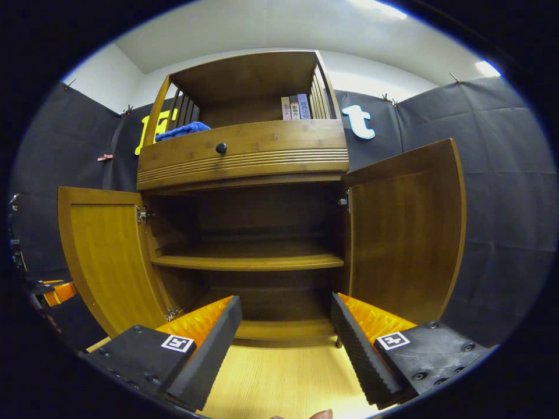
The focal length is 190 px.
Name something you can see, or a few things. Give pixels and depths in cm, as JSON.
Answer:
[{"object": "wooden shoe cabinet", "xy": [259, 157], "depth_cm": 40.6}, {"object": "dark knob", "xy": [221, 149], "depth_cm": 39.1}, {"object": "blue cloth", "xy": [180, 131], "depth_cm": 45.6}]

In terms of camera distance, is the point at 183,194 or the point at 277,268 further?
the point at 183,194

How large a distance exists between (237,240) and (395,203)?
26.57 inches

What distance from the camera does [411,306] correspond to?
0.577 feet

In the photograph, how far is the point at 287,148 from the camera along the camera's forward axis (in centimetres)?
40.4

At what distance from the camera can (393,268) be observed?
0.236m

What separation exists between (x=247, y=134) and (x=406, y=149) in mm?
1099

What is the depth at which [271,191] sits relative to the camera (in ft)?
2.678

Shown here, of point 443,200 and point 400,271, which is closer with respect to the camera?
point 443,200

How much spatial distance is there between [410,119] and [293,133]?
110.0 centimetres

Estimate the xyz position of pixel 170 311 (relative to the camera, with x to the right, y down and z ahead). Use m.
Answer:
(-0.371, 0.386, 0.462)

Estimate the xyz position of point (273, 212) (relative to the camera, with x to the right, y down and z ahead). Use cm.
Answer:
(-2.7, 1.3, 81.5)

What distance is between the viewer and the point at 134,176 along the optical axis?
2.777 feet

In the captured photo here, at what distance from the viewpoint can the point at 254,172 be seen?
40.5 centimetres

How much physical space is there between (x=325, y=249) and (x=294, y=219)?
28.6 cm

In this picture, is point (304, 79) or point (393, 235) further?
point (304, 79)

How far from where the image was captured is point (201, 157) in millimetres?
411

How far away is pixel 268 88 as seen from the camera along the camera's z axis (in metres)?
0.699
